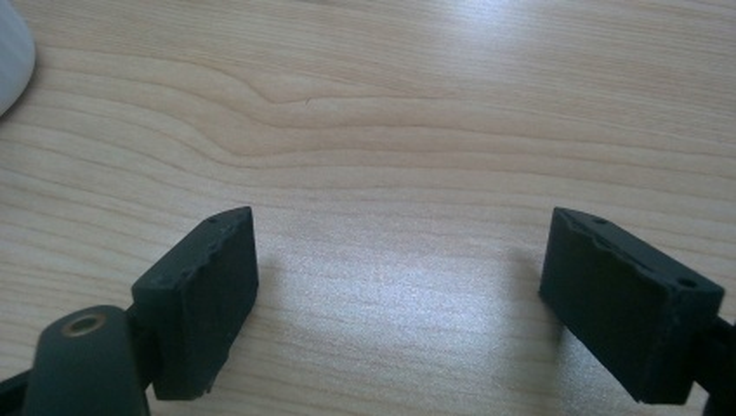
Please tell me the depth of the point at x=575, y=120 as seen from the camera.
A) 13cm B) 8cm
-> A) 13cm
Depth estimate for the point at x=634, y=196, please.
A) 12cm B) 22cm C) 6cm
-> A) 12cm
For the point at x=577, y=286 and the point at x=151, y=158, whose distance to the camera is larger?
A) the point at x=151, y=158 B) the point at x=577, y=286
-> A) the point at x=151, y=158
